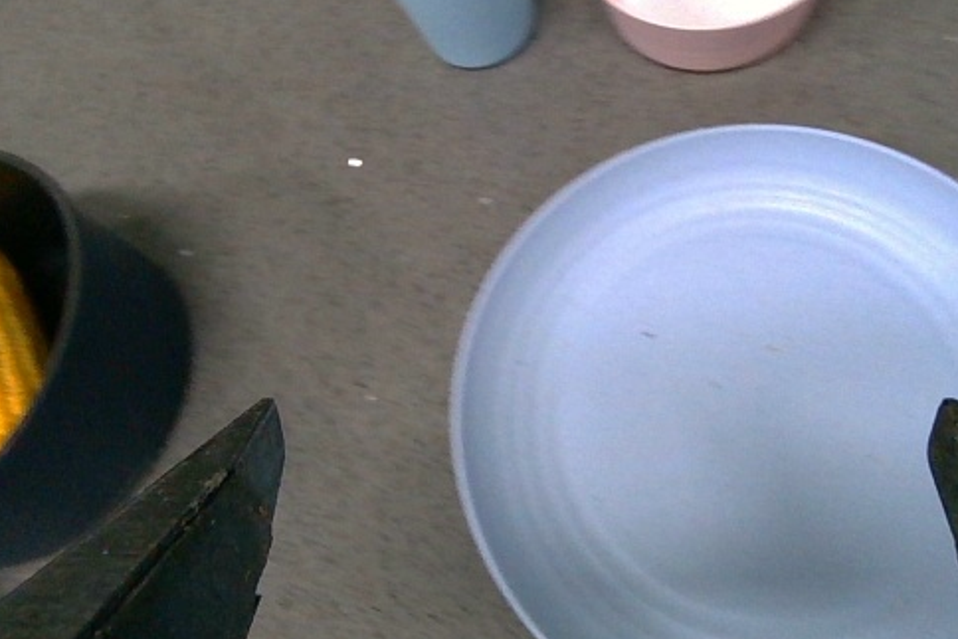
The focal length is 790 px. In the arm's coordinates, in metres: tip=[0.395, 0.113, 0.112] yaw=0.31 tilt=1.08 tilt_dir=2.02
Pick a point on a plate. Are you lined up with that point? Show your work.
Plate: pixel (713, 351)
Going straight down, the gripper lands at: (684, 604)
Gap right in the image ≈ 0.019 m
Gap up in the image ≈ 0.089 m
Image right, in the arm's axes = (cos(yaw), sin(yaw)) = (cos(0.31), sin(0.31)) = (0.952, 0.305)
Image up, in the arm's axes = (-sin(yaw), cos(yaw)) = (-0.305, 0.952)
Move = gap right · image right + gap up · image up = 0.019 · (0.952, 0.305) + 0.089 · (-0.305, 0.952) = (-0.009, 0.091) m
Goal = tip + move = (0.395, 0.113) + (-0.009, 0.091) = (0.386, 0.204) m
Length of the move = √((-0.009)² + 0.091²) = 0.091 m
Lined up (within 0.02 m)? 0.091 ≥ 0.02, so no
